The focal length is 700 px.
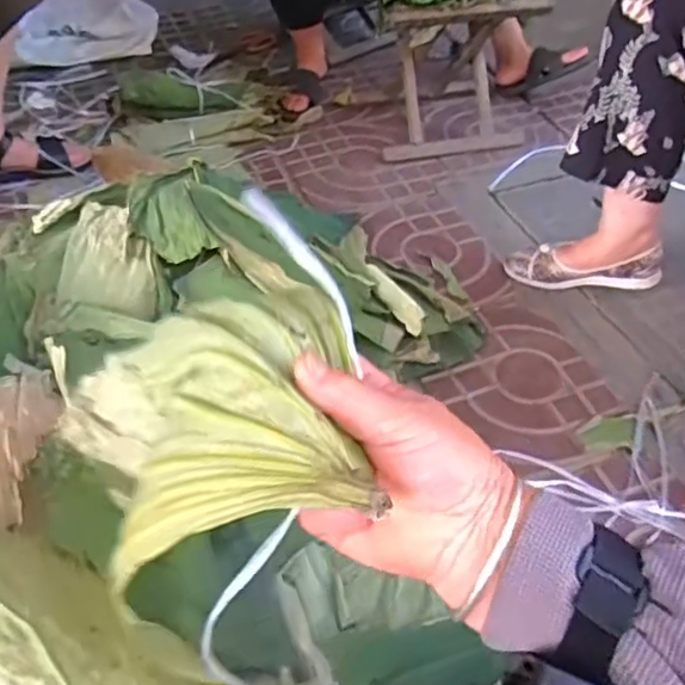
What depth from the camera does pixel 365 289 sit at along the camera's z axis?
102.0 centimetres

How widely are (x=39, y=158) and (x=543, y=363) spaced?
103.4 cm

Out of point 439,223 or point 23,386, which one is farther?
point 439,223

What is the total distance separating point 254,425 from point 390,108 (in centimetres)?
150.7

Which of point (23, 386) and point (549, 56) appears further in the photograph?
point (549, 56)

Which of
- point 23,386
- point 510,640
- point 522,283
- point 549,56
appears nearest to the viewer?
point 510,640

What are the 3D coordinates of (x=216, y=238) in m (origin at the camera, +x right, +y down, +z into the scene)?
(-0.174, -0.144, 0.962)

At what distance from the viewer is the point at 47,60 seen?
1.78 m

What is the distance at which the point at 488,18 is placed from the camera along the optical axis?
1327 millimetres

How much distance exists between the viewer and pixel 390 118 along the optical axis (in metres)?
1.62

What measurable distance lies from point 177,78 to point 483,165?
2.207 ft

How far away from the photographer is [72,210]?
1045mm

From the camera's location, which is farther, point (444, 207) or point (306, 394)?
point (444, 207)

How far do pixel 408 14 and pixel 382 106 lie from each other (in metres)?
0.42

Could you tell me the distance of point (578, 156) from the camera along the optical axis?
3.257 feet

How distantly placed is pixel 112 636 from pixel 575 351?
91.4 centimetres

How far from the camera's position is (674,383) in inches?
40.95

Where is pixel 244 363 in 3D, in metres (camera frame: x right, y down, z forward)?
(-0.041, 0.009, 0.295)

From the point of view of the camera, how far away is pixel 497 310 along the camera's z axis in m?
1.21

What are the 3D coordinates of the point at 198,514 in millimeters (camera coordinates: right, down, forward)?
(-54, 65, 267)

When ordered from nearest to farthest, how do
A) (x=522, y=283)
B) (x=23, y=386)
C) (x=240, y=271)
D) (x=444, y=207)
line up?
1. (x=23, y=386)
2. (x=240, y=271)
3. (x=522, y=283)
4. (x=444, y=207)

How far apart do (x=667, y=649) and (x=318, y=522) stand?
147mm

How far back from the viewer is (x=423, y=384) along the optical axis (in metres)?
1.03
